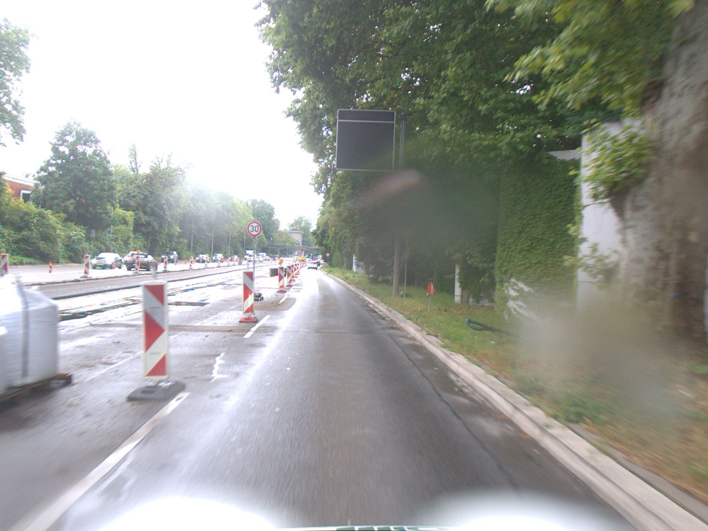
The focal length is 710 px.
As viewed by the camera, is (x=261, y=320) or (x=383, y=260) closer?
(x=261, y=320)

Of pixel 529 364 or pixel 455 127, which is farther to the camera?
pixel 455 127

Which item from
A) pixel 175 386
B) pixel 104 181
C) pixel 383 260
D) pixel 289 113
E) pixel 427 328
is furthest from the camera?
pixel 104 181

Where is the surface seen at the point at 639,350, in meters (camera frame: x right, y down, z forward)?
(3.29, 0.93, 8.23)

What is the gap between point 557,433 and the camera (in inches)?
239

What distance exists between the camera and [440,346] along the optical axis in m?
12.3

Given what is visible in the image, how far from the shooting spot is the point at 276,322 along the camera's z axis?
18.1 meters

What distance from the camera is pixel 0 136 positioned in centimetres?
4097

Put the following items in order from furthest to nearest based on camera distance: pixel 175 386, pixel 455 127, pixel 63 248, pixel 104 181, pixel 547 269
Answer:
pixel 104 181 → pixel 63 248 → pixel 455 127 → pixel 547 269 → pixel 175 386

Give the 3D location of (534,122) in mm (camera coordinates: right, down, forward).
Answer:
(4487, -3382, 17728)

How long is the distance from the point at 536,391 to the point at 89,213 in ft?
246

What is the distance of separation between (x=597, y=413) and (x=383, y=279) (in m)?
35.9

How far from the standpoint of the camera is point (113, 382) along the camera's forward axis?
9.03m

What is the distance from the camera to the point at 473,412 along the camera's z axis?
291 inches

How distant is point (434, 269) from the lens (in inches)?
1417

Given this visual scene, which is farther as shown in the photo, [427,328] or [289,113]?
[289,113]

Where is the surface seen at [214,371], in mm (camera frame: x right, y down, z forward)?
(-1940, 1405, 9969)

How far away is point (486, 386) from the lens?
28.2 ft

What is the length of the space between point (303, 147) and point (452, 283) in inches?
464

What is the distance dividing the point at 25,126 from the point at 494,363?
128 ft

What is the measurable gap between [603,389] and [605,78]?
453 centimetres

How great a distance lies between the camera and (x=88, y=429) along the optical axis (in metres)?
6.40

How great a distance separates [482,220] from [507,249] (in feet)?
10.2
